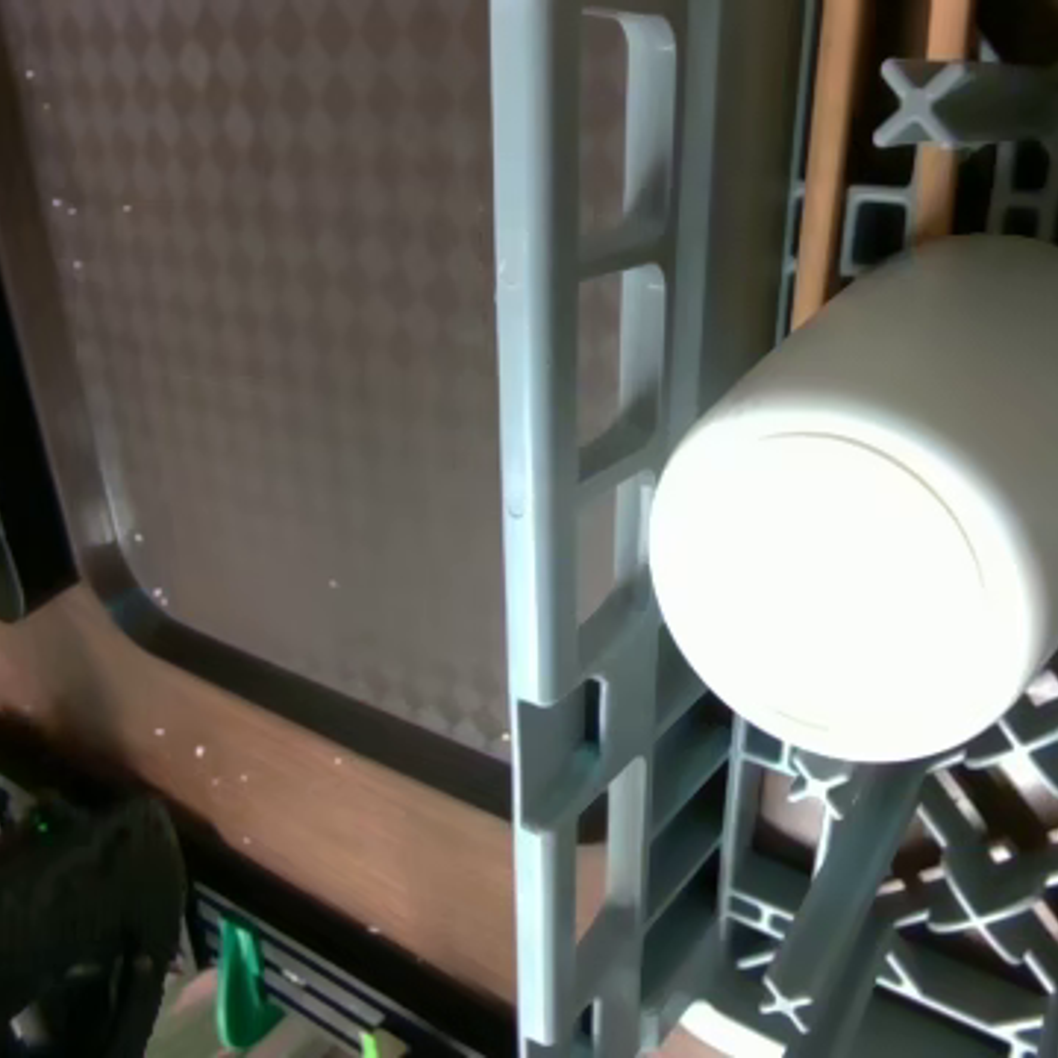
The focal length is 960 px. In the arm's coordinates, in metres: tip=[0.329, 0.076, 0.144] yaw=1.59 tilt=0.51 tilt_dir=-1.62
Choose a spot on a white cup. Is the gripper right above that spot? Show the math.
White cup: at (912, 486)
Spot straight below the gripper: (799, 659)
Gap right in the image ~ 0.013 m
Gap up in the image ~ 0.028 m
Image right, in the arm's axes = (cos(yaw), sin(yaw)) = (cos(1.59), sin(1.59)) = (-0.019, 1.000)
Image up, in the arm's axes = (-sin(yaw), cos(yaw)) = (-1.000, -0.019)
Move = gap right * image right + gap up * image up = 0.013 * (-0.019, 1.000) + 0.028 * (-1.000, -0.019) = (-0.028, 0.012) m
Target = tip + move = (0.329, 0.076) + (-0.028, 0.012) = (0.301, 0.088) m
Length of the move = sqrt((-0.028)**2 + 0.012**2) = 0.030 m
Lined up (within 0.02 m)? 0.030 >= 0.02, so no
